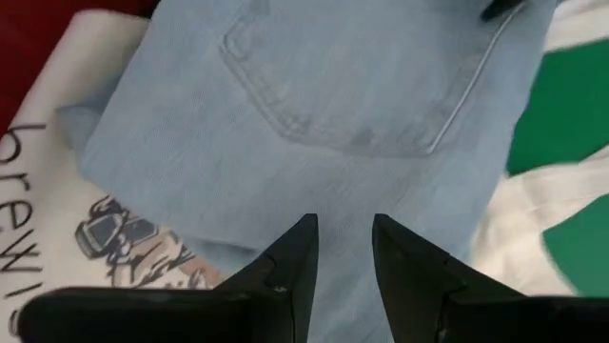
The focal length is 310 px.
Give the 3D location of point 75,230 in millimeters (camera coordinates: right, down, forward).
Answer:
(-145, 35, 191)

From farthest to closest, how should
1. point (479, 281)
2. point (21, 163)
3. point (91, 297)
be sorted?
point (21, 163) > point (479, 281) > point (91, 297)

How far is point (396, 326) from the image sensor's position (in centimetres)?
8.1

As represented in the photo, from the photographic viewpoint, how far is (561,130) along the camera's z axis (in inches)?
8.82

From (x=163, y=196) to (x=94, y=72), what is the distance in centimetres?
10.1

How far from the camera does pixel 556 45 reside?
0.814 feet

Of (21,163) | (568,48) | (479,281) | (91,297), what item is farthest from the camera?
(568,48)

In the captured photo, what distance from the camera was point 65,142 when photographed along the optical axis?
18.8 centimetres

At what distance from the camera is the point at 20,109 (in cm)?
17.6

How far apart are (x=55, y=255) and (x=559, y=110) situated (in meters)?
0.36

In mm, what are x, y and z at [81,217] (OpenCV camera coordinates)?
(-143, 27, 193)

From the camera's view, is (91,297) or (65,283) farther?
(65,283)

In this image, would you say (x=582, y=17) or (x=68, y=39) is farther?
(x=582, y=17)

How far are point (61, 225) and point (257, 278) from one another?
19.4 centimetres

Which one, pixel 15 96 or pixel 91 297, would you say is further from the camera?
pixel 15 96

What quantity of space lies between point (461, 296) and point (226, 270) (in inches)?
5.46

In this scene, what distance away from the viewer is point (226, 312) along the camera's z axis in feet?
0.12

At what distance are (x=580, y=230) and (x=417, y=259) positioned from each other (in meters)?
0.20

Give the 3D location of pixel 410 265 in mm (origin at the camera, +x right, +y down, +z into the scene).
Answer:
(24, 21, 71)

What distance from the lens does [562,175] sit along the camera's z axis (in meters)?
0.21

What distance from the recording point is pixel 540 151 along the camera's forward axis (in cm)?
21.8

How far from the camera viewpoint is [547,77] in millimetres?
240

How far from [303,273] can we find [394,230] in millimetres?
33
